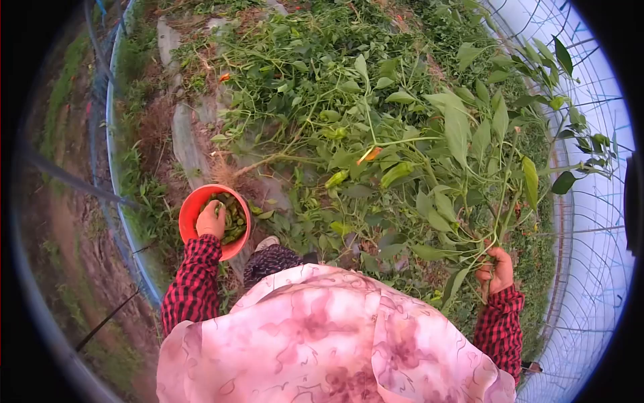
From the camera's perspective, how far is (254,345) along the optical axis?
0.169 m

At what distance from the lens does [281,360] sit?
15.2cm

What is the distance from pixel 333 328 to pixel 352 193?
520 mm

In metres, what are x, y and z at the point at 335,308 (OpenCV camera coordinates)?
(0.011, 0.112, 0.199)

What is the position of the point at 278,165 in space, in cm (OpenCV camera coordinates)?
(-26.3, -21.4, 113.3)

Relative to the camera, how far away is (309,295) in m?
0.202

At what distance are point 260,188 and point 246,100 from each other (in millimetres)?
501

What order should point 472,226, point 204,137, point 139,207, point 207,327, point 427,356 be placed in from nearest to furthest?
1. point 427,356
2. point 207,327
3. point 472,226
4. point 139,207
5. point 204,137

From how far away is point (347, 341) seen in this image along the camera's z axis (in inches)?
6.36

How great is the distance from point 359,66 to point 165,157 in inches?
45.49

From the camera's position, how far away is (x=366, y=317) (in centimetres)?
19.0

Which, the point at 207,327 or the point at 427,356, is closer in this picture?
the point at 427,356

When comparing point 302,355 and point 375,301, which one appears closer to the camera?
point 302,355

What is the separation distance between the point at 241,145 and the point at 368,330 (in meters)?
1.020

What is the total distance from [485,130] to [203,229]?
0.639 m

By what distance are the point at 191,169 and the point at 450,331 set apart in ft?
4.024

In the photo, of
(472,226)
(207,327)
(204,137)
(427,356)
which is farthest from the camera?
(204,137)

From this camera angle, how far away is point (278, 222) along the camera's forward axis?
0.686m

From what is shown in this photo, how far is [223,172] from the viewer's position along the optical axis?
2.886ft

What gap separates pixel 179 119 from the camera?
36.28 inches

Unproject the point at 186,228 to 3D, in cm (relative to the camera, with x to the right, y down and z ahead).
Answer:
(-56.3, 10.1, 69.8)

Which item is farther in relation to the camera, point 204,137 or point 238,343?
point 204,137

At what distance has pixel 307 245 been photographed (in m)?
1.145
